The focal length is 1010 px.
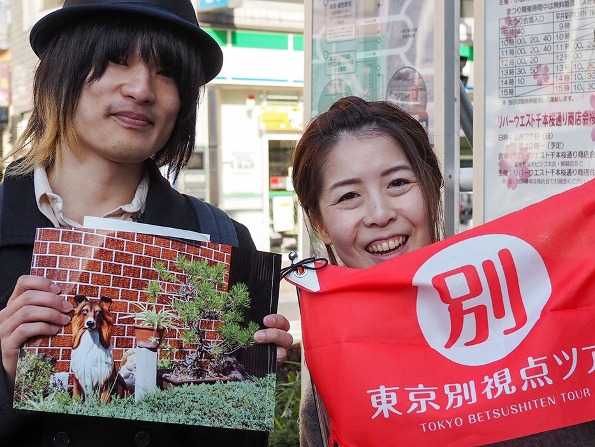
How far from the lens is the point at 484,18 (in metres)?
3.68

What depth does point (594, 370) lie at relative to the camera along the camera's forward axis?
76.3 inches

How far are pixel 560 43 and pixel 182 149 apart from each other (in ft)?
5.36

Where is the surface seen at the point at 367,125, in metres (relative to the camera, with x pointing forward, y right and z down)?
(2.14, 0.15, -0.21)

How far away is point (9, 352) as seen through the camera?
6.13 ft

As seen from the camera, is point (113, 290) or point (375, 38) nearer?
point (113, 290)

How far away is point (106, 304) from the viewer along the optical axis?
1890mm

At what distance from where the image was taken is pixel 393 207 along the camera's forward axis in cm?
205

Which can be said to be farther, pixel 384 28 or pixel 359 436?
pixel 384 28

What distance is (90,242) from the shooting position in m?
1.89

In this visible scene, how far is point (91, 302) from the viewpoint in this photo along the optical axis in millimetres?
1882

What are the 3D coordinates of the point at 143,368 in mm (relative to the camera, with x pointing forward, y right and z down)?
(1905, -292, 273)

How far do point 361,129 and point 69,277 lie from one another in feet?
2.25

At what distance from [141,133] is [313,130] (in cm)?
36

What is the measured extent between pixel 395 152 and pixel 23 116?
876 inches

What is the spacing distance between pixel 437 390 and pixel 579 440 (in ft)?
0.95

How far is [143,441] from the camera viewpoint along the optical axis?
2.03 metres

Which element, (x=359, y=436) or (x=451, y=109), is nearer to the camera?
(x=359, y=436)

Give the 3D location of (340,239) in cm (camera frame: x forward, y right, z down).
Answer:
(210, 9, 3)

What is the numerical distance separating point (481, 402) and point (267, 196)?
787 inches

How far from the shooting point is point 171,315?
1.95 m
